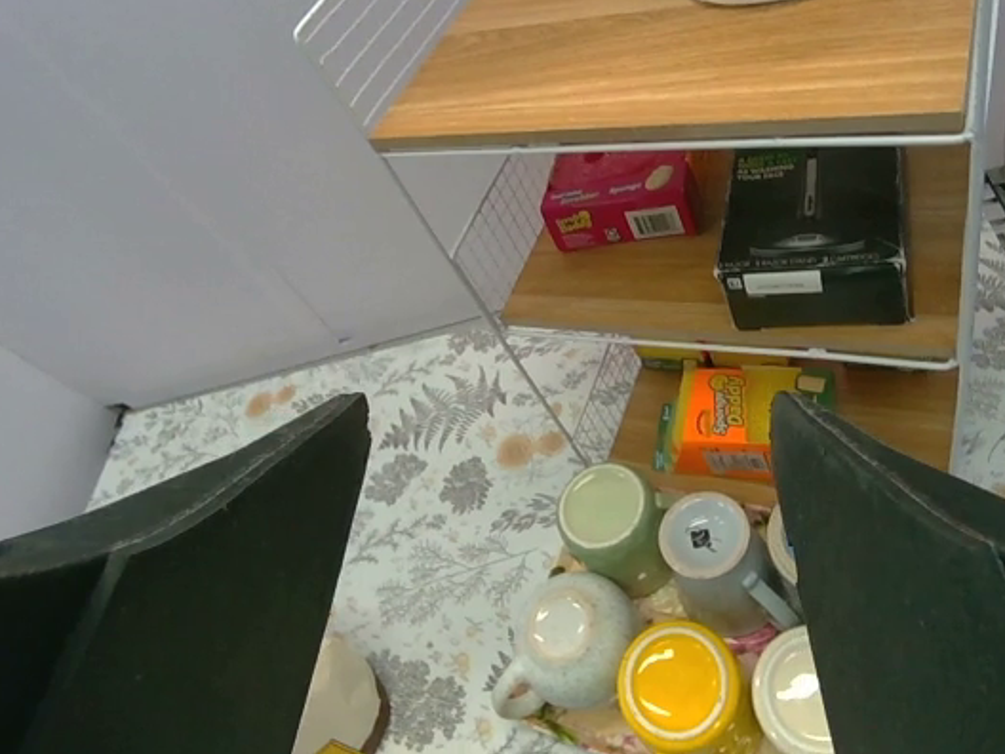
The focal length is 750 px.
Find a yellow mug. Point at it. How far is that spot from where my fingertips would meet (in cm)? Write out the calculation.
Where the fingertips would meet: pixel (566, 407), depth ~ 14.9 cm
Yellow mug: pixel (684, 694), depth ~ 48.1 cm
Ahead = object depth - fingertip depth = 48.1 - 14.9 = 33.2 cm
Right of the fingertips ~ 7.3 cm
Down from the fingertips ~ 22.9 cm
Distance = sqrt(ahead**2 + right**2 + down**2) = sqrt(33.2**2 + 7.3**2 + 22.9**2) = 41.0 cm
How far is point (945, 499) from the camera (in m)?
0.09
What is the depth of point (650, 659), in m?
0.50
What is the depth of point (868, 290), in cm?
38.8
